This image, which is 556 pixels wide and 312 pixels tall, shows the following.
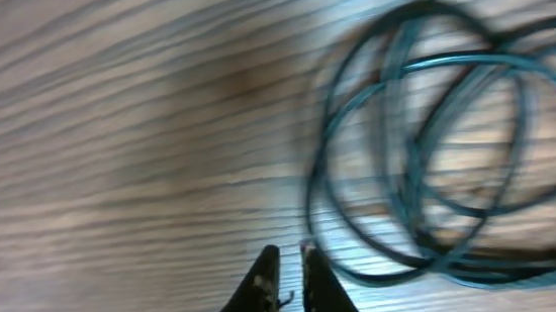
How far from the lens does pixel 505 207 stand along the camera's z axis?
150mm

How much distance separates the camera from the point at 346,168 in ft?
0.479

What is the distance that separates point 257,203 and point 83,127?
0.082m

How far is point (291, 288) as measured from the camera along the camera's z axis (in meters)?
0.168

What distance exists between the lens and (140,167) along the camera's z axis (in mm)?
149

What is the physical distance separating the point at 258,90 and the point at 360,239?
86 mm

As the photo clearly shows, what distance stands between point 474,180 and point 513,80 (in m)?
0.046

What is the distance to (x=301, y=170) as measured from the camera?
0.147 m

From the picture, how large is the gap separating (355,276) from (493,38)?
4.90 inches

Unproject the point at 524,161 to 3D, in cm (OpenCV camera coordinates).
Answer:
(11.2, 0.2, 14.2)

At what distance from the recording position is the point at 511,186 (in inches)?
5.75

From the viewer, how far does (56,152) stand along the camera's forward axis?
14.9 cm

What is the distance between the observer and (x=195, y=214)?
0.511 ft

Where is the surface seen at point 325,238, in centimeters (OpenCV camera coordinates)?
(2.3, 4.0, 15.8)

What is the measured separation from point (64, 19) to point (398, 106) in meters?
0.139

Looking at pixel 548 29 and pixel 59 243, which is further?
pixel 59 243

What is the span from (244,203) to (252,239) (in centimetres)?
2.0

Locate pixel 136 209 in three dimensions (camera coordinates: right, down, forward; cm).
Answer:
(-6.5, 2.5, 15.6)

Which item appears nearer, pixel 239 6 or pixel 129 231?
pixel 239 6

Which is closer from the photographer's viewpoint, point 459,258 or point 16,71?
point 16,71

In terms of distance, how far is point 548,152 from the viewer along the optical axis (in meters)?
0.140
